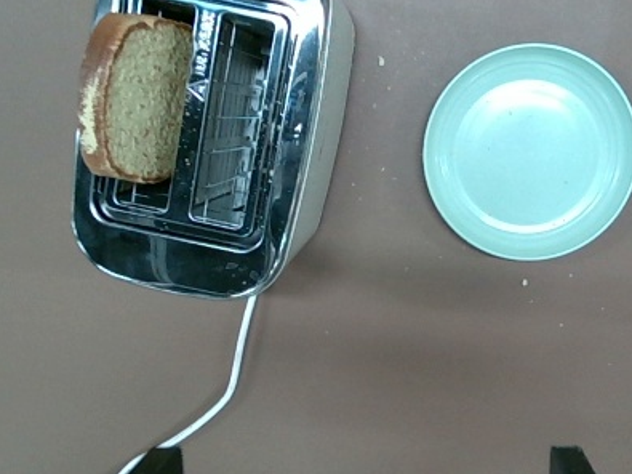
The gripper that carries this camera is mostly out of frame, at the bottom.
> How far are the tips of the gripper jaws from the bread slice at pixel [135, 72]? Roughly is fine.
0.30 meters, roughly.
